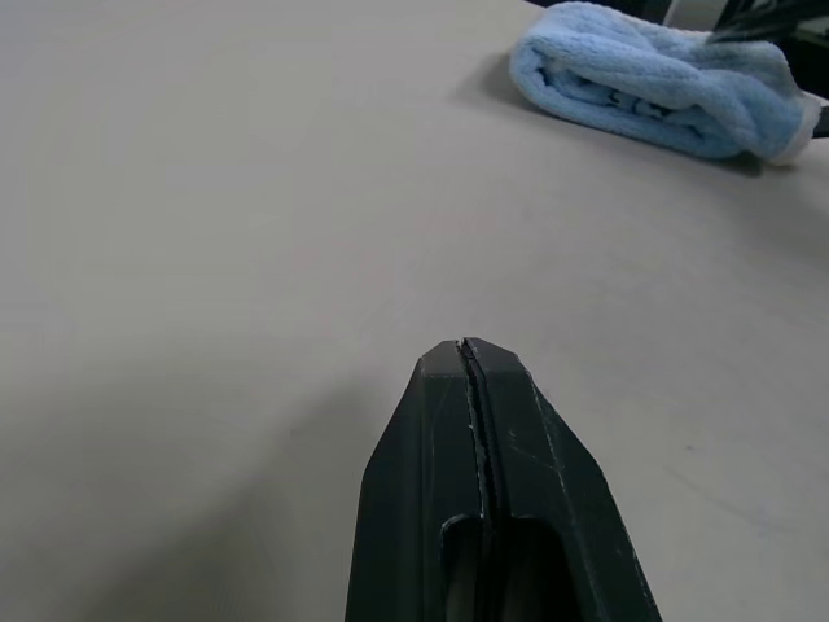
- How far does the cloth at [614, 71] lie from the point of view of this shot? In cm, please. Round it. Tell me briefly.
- In camera coordinates, the cloth at [614, 71] has a depth of 30 centimeters.
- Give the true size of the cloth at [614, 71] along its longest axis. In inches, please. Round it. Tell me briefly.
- The real-world length of the cloth at [614, 71] comes to approximately 7 inches.
